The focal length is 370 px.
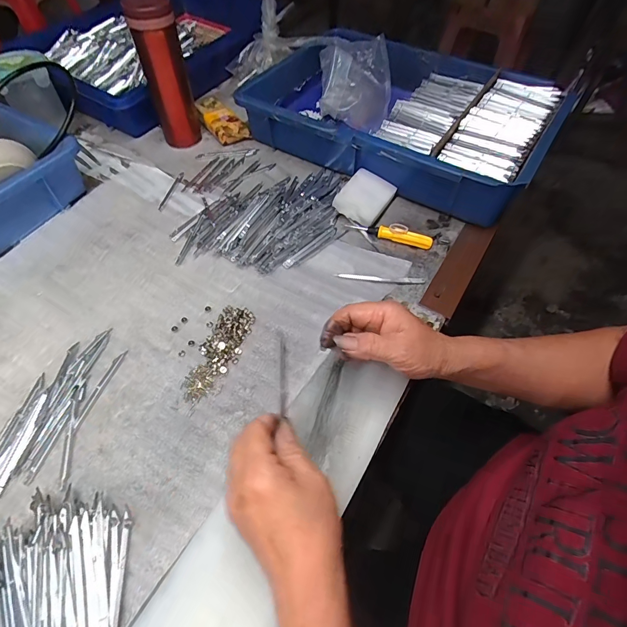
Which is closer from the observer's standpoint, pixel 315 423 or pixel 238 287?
pixel 315 423

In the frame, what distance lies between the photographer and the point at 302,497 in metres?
0.228

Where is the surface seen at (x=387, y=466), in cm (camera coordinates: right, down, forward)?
(13.1, 27.1, 66.4)

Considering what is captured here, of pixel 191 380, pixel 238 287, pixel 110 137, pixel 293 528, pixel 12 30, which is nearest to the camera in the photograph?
pixel 293 528

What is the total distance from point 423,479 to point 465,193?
0.479 meters

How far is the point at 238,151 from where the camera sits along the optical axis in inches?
23.10

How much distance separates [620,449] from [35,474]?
17.73 inches

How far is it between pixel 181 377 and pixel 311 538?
8.76 inches

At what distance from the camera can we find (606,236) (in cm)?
119.6

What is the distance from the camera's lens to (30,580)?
27.7cm

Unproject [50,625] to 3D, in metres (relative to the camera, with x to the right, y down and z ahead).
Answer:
(-0.187, 0.221, 0.265)

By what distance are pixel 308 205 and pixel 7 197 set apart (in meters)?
0.354

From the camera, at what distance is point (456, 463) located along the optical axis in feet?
2.100

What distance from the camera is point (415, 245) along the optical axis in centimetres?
47.4

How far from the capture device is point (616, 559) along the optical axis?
0.676ft

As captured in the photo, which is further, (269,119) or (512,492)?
(269,119)

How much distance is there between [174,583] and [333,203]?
430 mm

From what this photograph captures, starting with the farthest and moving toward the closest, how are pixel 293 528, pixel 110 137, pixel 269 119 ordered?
1. pixel 110 137
2. pixel 269 119
3. pixel 293 528

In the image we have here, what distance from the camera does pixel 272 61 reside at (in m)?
0.659

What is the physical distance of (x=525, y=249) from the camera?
1.163 metres

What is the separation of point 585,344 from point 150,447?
40.7cm

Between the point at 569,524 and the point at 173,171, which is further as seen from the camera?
the point at 173,171

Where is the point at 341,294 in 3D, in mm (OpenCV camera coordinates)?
(33, -21, 432)
